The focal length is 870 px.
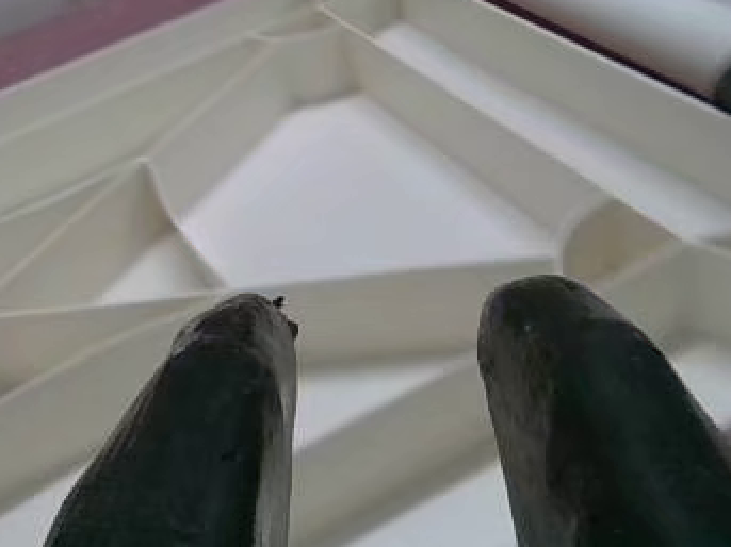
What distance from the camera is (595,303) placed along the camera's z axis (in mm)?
87

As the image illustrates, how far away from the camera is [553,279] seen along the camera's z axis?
94 mm

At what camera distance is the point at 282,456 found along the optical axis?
78 millimetres

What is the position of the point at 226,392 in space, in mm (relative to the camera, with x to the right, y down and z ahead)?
(-11, 10, 71)

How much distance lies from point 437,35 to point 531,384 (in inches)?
13.24

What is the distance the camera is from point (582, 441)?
70 millimetres

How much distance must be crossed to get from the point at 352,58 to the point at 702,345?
0.703ft

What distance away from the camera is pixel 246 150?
1.146 ft

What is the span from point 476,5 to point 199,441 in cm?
32.2

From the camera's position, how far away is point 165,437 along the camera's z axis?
0.066 metres

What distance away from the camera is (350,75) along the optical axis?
37.9cm

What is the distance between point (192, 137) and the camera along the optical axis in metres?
0.320

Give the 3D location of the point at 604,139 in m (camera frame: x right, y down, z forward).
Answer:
(0.080, -0.046, 0.298)

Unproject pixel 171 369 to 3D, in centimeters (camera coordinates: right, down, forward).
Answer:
(-1.7, 0.8, 7.6)

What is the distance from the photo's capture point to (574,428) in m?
0.071

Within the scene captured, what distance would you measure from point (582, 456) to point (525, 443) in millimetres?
13

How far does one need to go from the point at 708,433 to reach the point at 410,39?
0.363 meters
